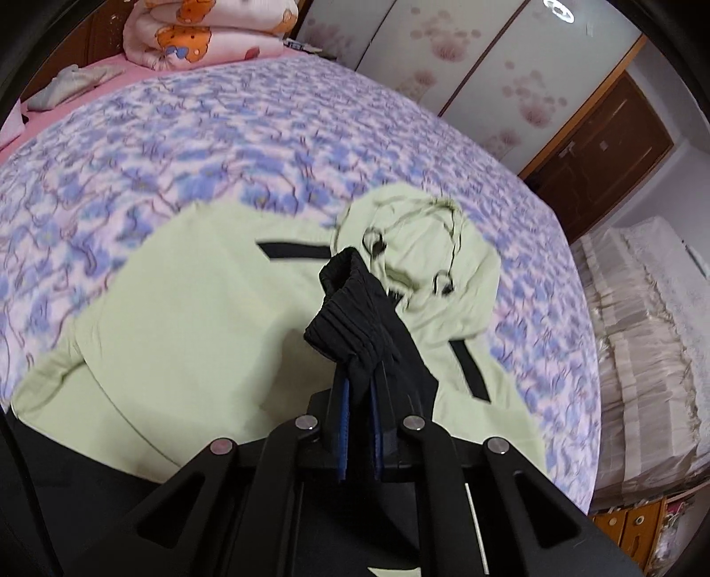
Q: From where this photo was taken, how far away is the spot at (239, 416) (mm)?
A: 197 mm, roughly.
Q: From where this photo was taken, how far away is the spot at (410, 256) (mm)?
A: 361 mm, roughly.
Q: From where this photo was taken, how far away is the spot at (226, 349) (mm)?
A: 218 mm, roughly.
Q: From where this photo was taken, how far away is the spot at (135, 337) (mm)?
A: 180 mm, roughly.
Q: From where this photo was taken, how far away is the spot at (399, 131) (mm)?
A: 708 mm, roughly.
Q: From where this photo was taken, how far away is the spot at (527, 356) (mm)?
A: 405 mm, roughly.
